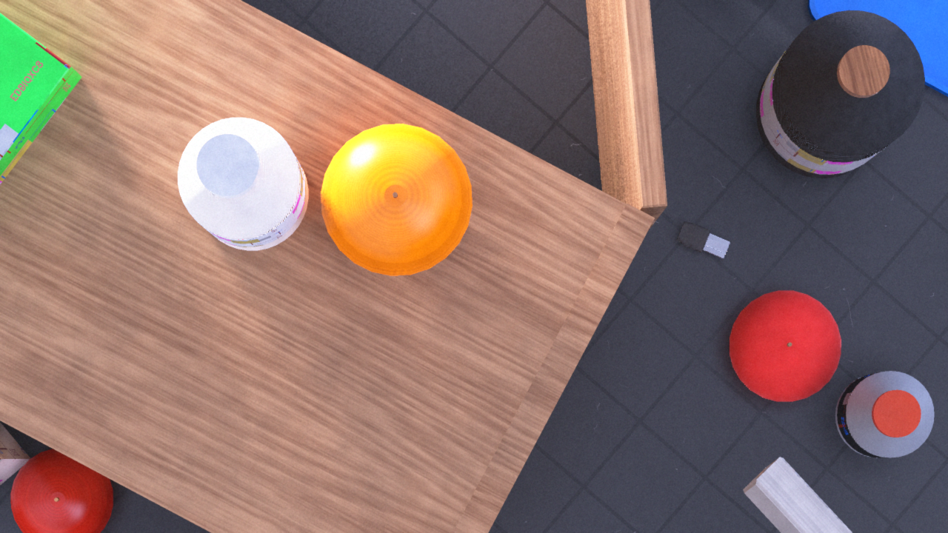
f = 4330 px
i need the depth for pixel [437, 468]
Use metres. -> Estimated at 2.29 metres.
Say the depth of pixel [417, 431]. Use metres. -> Maybe 2.29 metres.
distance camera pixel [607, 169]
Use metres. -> 2.74 metres, roughly.
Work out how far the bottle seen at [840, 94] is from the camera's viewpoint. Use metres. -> Looks like 2.59 metres.
